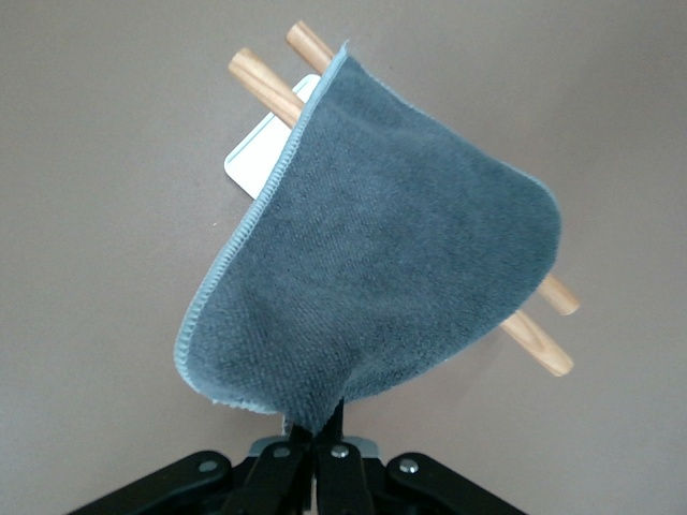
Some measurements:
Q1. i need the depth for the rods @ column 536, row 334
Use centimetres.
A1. 22 centimetres

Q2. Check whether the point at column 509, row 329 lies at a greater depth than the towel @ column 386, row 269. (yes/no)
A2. Yes

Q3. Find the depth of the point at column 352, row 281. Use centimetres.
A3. 17 centimetres

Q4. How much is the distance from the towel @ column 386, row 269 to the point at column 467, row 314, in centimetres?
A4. 4 centimetres

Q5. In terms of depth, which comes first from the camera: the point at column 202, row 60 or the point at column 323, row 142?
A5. The point at column 323, row 142

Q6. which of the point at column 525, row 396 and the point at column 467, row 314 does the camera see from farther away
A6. The point at column 525, row 396

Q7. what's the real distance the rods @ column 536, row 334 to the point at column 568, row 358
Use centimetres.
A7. 3 centimetres

